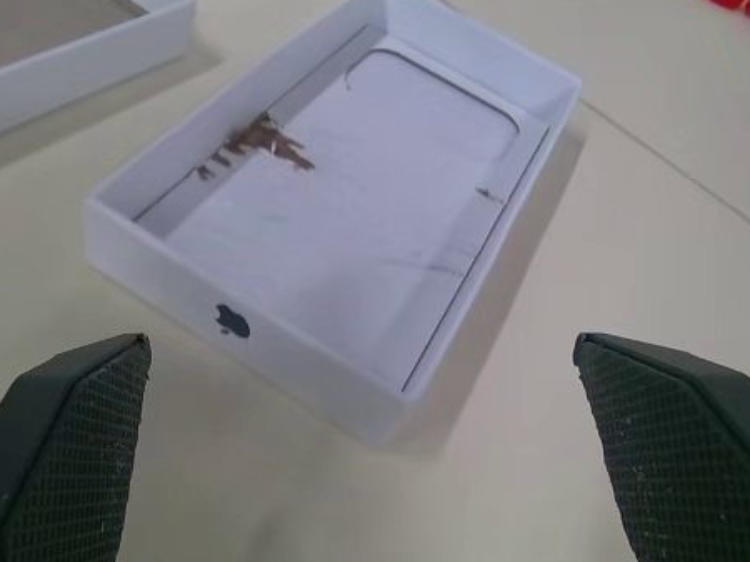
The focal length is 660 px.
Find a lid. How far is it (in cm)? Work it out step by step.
Position in the image: (330, 244)
Endpoints: (200, 108), (519, 286)
Size in pixels = sqrt((519 - 200)^2 + (286 - 108)^2) = 365 px
Actual size: about 12.5 cm
Distance = focal length * actual size / size in pixels = 660 * 12.5 / 365 = 22.6 cm
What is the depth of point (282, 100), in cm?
26.0
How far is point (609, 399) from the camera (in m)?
0.093
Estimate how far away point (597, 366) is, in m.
0.097
